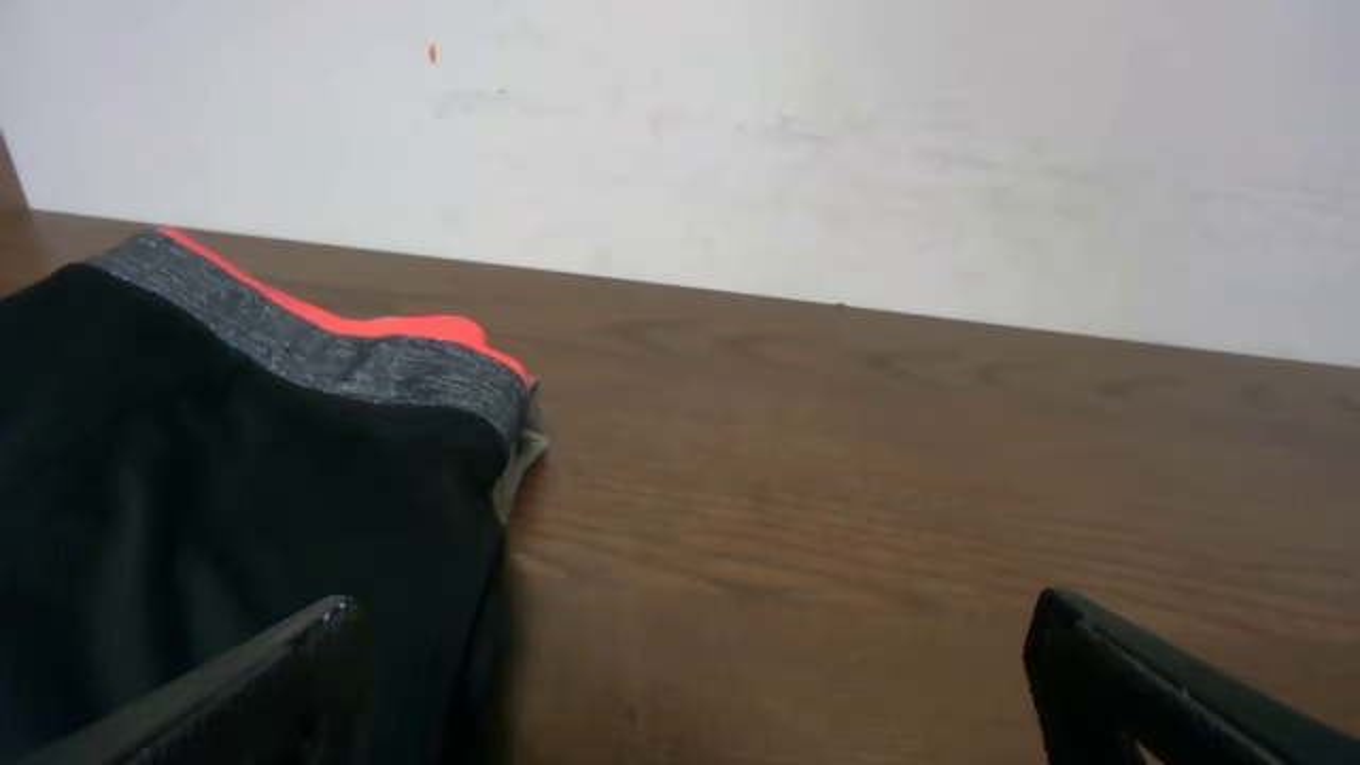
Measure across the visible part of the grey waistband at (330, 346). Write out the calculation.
Physical size ~ 16.8 cm
Endpoints: (93, 259), (520, 416)
Size in the image = sqrt((520 - 93)**2 + (416 - 259)**2) = 455 px
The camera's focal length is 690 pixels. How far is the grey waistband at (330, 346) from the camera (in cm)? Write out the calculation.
Depth = focal length * physical size / size in the image = 690 * 16.8 / 455 = 25.5 cm
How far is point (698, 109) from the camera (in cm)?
54.5
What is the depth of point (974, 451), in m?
0.452
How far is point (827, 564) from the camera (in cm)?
34.7
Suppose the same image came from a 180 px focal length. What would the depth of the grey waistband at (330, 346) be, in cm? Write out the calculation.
Depth = focal length * physical size / size in the image = 180 * 16.8 / 455 = 6.6 cm
